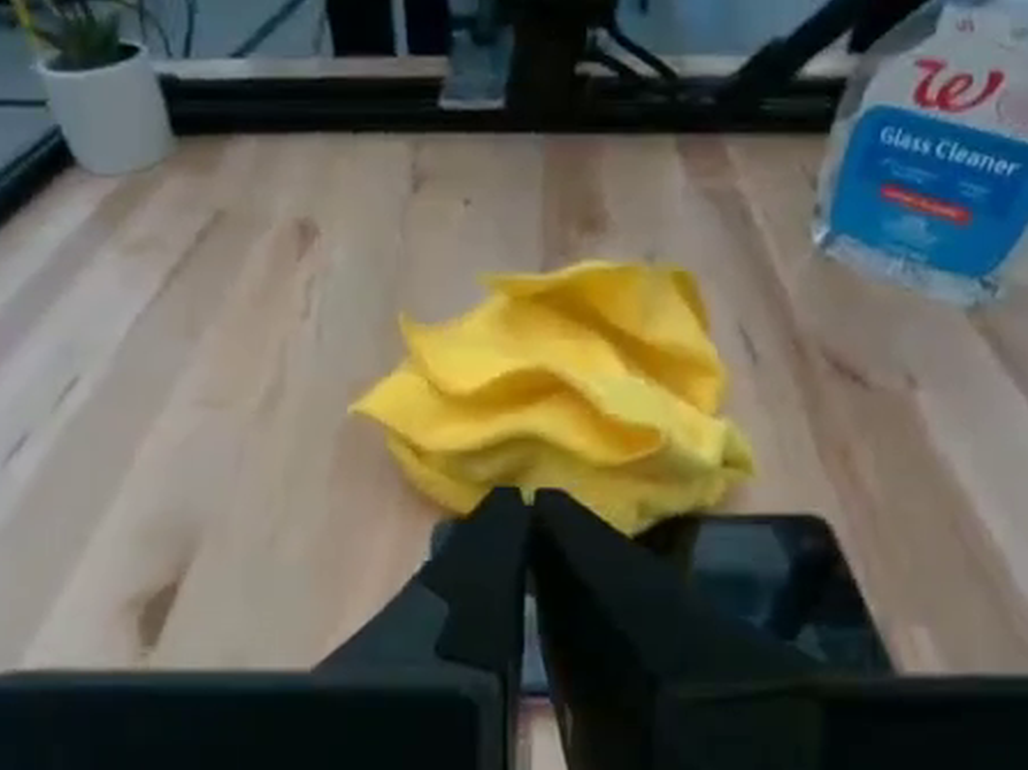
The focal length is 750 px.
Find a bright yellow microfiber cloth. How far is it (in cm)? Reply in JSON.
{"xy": [546, 394], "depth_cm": 27.7}
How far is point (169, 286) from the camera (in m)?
0.43
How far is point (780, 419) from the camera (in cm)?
33.3
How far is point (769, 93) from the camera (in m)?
0.55
